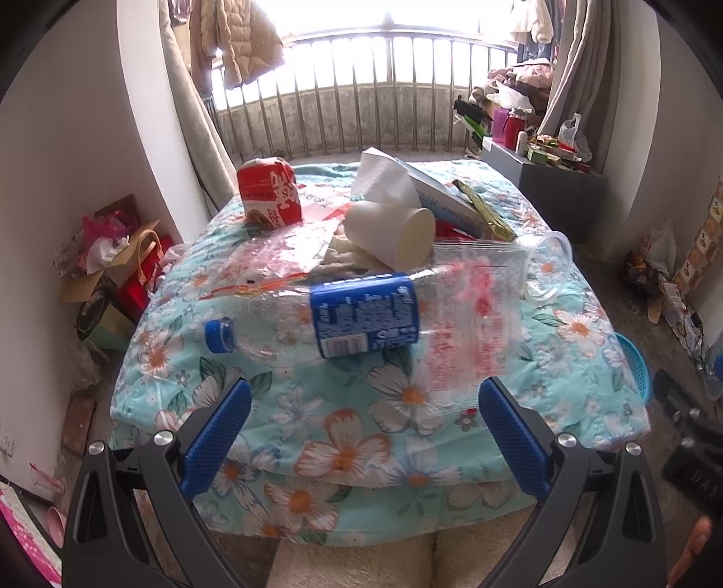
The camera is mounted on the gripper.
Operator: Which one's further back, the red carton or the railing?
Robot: the railing
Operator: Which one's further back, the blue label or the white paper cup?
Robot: the white paper cup
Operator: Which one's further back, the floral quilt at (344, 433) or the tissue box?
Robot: the tissue box
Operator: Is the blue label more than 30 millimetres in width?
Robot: yes
